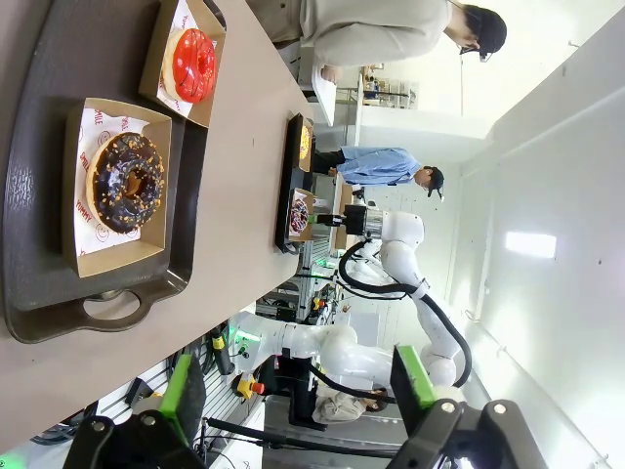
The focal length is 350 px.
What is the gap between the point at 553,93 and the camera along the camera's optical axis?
8.052 ft

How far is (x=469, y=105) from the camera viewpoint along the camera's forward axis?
4.366m

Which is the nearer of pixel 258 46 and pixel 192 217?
pixel 192 217

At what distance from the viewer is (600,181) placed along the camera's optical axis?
5.926ft

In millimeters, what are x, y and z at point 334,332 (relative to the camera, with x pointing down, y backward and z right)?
(291, -1106, 90)

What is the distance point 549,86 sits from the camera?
8.241 feet

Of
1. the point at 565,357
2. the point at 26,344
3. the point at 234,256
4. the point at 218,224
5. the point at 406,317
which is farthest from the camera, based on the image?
the point at 406,317

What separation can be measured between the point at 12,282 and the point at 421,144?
504.6cm

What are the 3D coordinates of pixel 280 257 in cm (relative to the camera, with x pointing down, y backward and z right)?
(4.7, -105.6, -7.6)

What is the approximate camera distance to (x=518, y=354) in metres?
2.812

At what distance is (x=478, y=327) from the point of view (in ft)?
13.122

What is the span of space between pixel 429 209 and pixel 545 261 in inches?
96.52

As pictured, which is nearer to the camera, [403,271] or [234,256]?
[234,256]

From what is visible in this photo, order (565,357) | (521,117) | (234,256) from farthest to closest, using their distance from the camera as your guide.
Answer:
(521,117)
(565,357)
(234,256)

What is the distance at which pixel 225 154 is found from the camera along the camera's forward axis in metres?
0.593

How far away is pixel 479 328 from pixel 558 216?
2.013 meters

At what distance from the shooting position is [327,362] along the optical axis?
104.0cm

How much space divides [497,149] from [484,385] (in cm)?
289.4

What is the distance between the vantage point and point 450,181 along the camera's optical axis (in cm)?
491.8

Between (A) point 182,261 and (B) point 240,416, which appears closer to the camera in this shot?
(A) point 182,261

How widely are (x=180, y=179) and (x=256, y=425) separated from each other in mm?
1202

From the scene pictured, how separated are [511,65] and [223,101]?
468.3cm

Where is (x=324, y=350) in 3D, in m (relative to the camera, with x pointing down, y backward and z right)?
(0.338, -1.067, 0.057)
